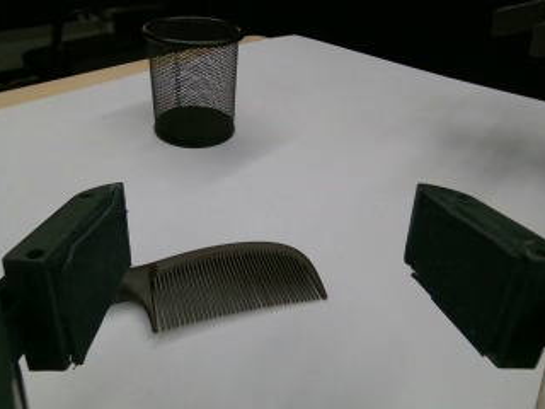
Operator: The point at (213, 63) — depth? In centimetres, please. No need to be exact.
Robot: about 31 centimetres
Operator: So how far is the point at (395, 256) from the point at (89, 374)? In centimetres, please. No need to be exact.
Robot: about 21 centimetres
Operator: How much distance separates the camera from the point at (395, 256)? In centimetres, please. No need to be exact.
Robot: about 27 centimetres
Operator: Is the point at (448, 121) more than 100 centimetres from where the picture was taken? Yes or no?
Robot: no
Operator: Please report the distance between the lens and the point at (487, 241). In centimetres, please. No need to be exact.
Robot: about 8 centimetres
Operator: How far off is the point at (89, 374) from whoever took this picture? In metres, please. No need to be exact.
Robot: about 0.17 metres
